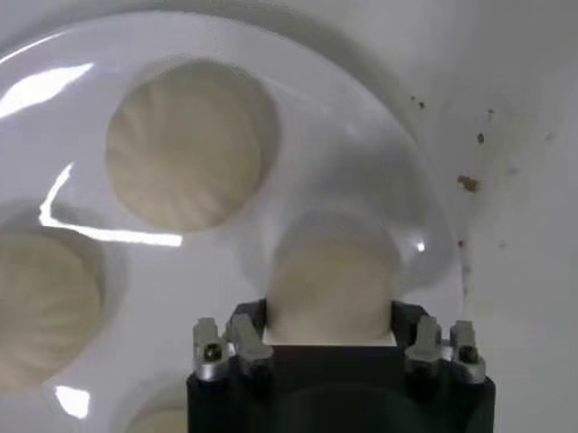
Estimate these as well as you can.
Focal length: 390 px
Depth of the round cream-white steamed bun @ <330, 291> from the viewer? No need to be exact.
Maybe 22cm.
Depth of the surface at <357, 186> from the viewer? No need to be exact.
Maybe 22cm.
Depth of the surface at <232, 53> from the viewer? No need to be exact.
Maybe 20cm.
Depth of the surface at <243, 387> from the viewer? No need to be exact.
Maybe 14cm.
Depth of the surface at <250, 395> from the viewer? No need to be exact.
Maybe 14cm.
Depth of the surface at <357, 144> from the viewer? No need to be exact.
Maybe 22cm.
